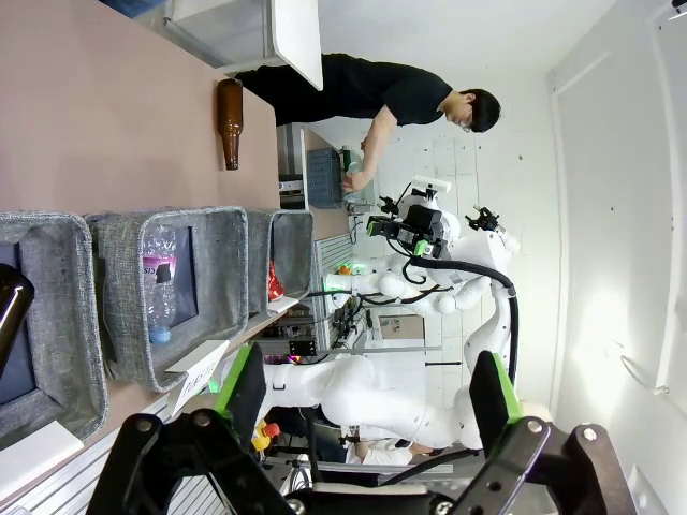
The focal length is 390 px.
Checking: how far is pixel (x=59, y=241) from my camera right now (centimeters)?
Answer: 32.1
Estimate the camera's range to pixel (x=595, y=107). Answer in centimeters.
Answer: 262.7
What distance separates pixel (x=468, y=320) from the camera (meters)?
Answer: 3.970
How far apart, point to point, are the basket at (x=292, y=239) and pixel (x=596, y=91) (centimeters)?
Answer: 304.2
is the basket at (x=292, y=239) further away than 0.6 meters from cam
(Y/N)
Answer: Y
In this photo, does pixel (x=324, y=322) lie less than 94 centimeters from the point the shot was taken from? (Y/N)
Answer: N
